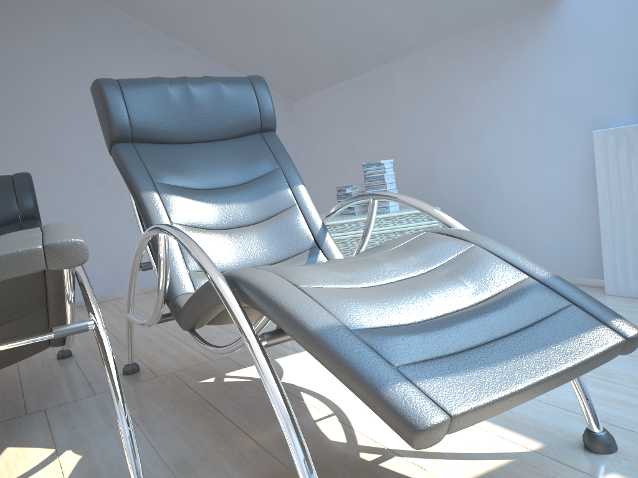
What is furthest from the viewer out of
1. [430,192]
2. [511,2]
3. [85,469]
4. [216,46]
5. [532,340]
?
[216,46]

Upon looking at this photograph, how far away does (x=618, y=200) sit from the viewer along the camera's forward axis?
2576 millimetres

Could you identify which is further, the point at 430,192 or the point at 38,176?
the point at 38,176

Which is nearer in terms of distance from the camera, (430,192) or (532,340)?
(532,340)

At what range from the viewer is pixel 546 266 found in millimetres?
3124

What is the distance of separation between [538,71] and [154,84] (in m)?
2.00

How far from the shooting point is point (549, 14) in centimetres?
285

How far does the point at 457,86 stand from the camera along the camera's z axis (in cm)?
347

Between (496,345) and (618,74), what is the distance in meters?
2.10

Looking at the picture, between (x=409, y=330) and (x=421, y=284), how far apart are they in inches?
8.4

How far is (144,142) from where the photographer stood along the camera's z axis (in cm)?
220

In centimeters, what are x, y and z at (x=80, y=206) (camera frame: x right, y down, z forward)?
(-186, -26, 431)

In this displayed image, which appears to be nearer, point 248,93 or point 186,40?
point 248,93

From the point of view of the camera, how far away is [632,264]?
8.43 feet

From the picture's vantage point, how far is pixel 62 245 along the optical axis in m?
0.96

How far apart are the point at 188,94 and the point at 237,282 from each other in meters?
1.32

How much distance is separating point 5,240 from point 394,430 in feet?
2.65

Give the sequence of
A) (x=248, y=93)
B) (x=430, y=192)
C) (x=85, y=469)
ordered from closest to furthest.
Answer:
(x=85, y=469) < (x=248, y=93) < (x=430, y=192)

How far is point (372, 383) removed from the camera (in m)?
0.91

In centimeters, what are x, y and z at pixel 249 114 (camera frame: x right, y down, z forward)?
(-30, -54, 241)

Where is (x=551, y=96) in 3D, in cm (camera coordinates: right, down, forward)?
(123, -76, 292)

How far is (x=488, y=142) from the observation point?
10.9 feet

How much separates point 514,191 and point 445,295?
2.20 m
